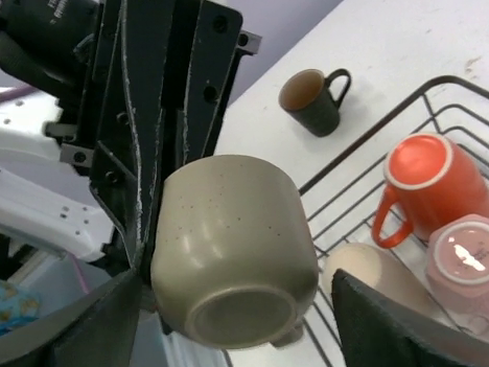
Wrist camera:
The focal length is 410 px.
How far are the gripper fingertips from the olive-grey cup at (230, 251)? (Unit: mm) Approx. 25 mm.
